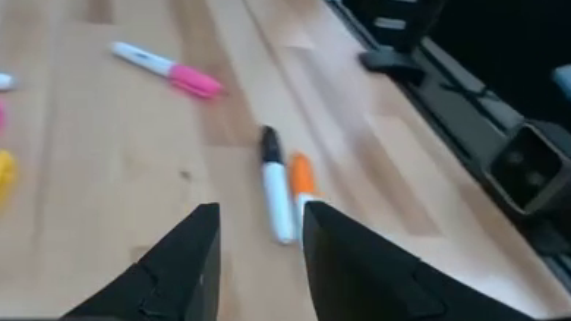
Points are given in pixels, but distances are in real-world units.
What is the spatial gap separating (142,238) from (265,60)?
213 millimetres

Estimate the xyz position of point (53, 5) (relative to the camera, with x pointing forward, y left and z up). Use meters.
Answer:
(0.368, 0.193, 0.129)

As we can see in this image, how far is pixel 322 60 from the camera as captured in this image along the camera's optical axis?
41.7 cm

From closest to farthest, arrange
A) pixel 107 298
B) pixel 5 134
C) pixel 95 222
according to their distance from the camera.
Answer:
pixel 107 298
pixel 95 222
pixel 5 134

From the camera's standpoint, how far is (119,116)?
284mm

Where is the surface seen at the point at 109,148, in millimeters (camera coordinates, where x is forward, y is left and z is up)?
(261, 101, 7)

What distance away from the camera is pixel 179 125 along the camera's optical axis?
11.60 inches

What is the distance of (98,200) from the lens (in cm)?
23.1

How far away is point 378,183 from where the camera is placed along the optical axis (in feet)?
1.01

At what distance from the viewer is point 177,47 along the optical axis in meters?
0.37

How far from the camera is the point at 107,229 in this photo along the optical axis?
0.22 meters

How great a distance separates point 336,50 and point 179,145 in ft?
0.70

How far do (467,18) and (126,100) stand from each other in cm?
258.4

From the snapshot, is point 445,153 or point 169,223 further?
point 445,153

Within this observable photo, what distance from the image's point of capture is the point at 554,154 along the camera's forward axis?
28.8 centimetres

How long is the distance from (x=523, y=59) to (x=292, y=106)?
2.25 m

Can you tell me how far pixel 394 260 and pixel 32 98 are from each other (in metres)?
0.27

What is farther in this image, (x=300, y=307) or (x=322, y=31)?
(x=322, y=31)

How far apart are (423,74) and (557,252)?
0.20 meters

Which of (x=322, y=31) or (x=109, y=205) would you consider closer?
(x=109, y=205)

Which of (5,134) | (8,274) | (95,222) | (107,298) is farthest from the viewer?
(5,134)

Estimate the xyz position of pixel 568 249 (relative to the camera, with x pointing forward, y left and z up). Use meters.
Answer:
(0.296, -0.161, -0.051)

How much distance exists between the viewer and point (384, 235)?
273mm
